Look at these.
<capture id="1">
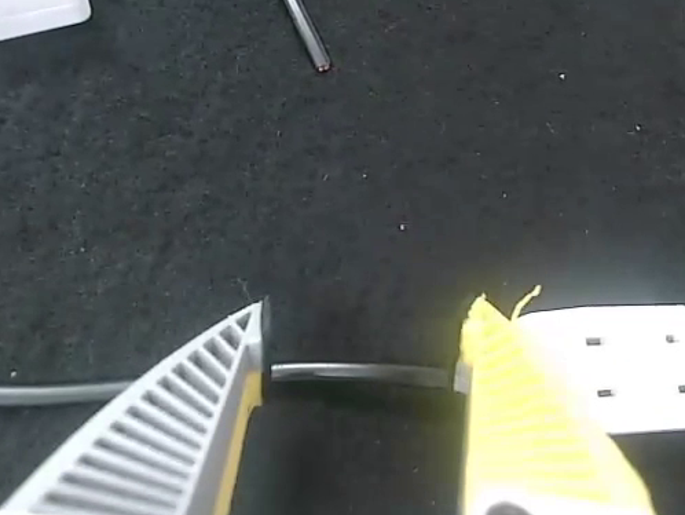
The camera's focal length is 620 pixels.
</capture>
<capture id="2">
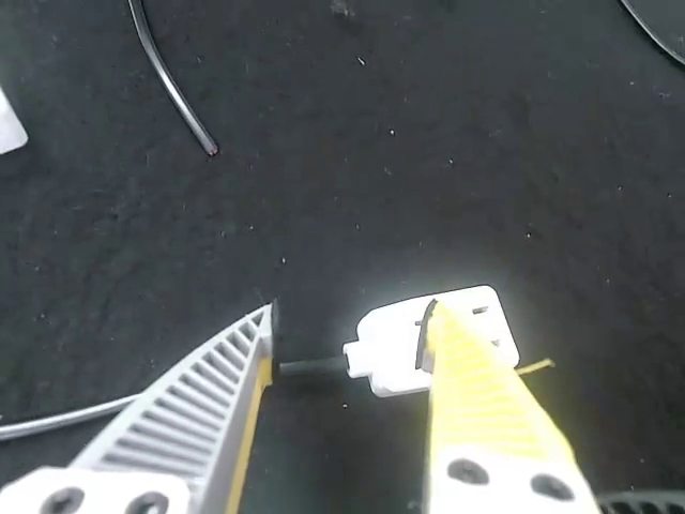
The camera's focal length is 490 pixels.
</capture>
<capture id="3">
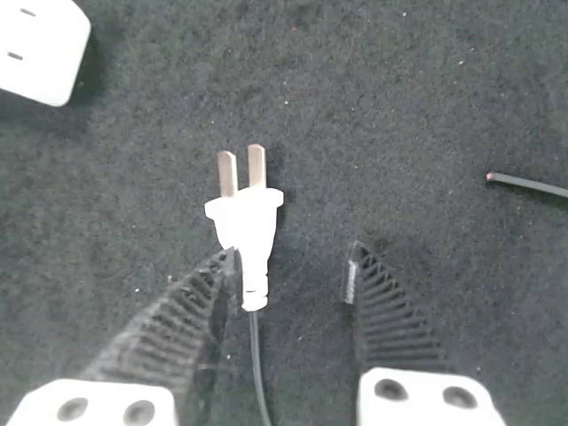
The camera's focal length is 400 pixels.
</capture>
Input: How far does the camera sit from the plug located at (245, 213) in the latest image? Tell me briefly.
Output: Around 0.117m.
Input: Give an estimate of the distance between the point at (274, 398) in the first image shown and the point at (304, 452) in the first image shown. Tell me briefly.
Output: Best guess: 0.014m.
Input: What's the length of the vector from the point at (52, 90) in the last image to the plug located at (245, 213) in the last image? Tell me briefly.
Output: It comes to 0.063m.
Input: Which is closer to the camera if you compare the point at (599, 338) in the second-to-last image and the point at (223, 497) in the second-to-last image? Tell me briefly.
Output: The point at (223, 497) in the second-to-last image, I think.
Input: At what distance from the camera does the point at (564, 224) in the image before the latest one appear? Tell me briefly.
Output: Estimated at 0.212m.
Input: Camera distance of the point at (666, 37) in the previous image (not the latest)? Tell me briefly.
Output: Its depth is about 0.275m.
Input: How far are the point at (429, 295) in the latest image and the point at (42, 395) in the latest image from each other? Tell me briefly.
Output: ~0.114m
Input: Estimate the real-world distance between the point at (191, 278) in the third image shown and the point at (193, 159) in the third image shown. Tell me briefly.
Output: That's roughly 0.040m.
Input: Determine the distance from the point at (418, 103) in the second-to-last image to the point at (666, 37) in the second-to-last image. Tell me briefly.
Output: Roughly 0.167m.
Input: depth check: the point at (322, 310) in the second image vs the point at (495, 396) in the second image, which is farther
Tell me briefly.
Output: That's the point at (322, 310) in the second image.
